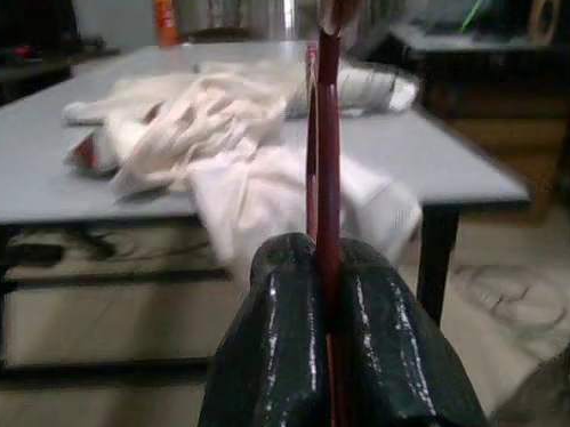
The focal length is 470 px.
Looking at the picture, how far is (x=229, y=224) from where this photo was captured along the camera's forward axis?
0.37 metres

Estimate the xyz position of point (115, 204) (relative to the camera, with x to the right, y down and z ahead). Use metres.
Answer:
(-0.152, -0.008, 0.420)

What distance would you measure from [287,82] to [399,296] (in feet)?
2.16

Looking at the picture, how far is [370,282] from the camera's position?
0.07 meters

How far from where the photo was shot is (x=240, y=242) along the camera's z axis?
355 mm

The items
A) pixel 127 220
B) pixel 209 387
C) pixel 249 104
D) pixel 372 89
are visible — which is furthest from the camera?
pixel 372 89

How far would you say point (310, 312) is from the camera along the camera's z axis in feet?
0.23

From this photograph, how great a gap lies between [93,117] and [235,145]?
1.087 ft

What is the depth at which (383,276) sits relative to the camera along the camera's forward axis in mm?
74

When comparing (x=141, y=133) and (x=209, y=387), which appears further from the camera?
(x=141, y=133)

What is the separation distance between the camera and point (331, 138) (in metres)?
0.08

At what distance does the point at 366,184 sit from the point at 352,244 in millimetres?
296

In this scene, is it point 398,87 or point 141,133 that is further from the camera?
point 398,87

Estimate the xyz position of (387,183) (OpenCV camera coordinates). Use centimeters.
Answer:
(8.4, -2.5, 37.8)

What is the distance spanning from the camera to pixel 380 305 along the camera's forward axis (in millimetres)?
68

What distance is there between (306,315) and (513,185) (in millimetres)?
438

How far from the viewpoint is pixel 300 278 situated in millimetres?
76
